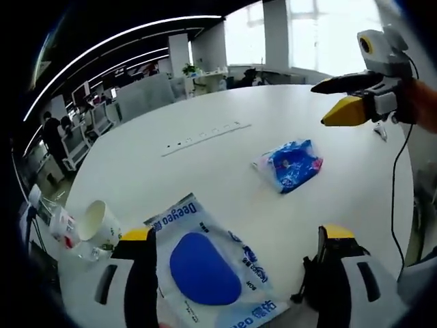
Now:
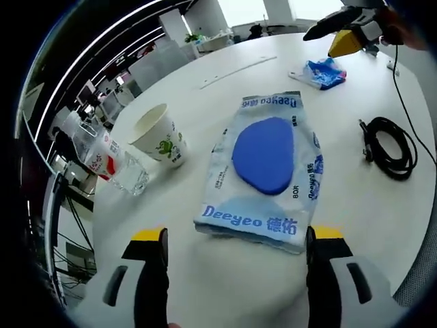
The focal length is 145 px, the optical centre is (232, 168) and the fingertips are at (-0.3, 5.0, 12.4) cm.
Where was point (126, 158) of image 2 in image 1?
[80, 239]
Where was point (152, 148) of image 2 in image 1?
[97, 246]
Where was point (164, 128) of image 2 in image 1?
[104, 233]
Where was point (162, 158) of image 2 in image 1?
[107, 251]
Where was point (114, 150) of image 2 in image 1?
[70, 231]
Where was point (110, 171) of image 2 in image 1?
[68, 245]
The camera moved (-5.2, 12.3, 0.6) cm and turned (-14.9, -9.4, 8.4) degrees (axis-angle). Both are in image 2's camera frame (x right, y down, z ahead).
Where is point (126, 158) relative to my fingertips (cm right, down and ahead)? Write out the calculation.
Match in image 1: (80, 239)
Lens distortion: too large to triangulate
Estimated depth ~ 17.2 cm
Right of the camera ~ -15.7 cm
Down from the camera ~ -1.5 cm
Offset = (right, down, depth) - fingertips = (-15.7, -1.5, 17.2) - (-0.3, 5.0, 12.4) = (-15.4, -6.5, 4.8) cm
Between the fingers? no
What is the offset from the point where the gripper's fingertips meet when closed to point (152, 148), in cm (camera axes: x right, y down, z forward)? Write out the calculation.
Match in image 1: (97, 246)
Lens distortion: too large to triangulate
Estimated depth ~ 16.1 cm
Right of the camera ~ -10.1 cm
Down from the camera ~ -2.5 cm
Offset = (right, down, depth) - fingertips = (-10.1, -2.5, 16.1) - (-0.3, 5.0, 12.4) = (-9.8, -7.5, 3.7) cm
Between the fingers? no
